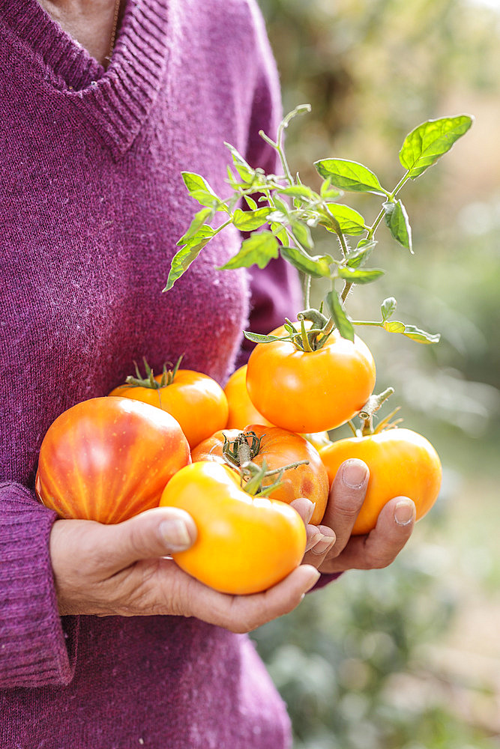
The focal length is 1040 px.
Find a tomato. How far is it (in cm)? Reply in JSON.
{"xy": [109, 460], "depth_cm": 60.8}
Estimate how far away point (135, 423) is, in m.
0.61
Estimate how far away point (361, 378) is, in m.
0.64
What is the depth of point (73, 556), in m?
0.60
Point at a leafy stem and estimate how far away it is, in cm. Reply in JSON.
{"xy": [312, 210], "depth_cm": 57.9}
